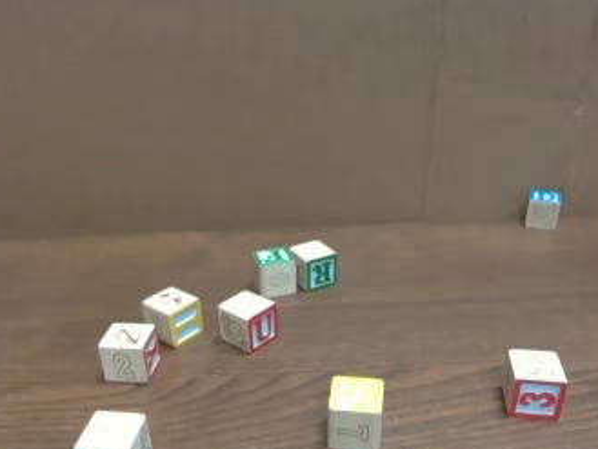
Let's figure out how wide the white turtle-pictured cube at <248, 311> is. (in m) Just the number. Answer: 0.041
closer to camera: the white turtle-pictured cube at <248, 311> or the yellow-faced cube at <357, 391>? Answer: yellow-faced cube
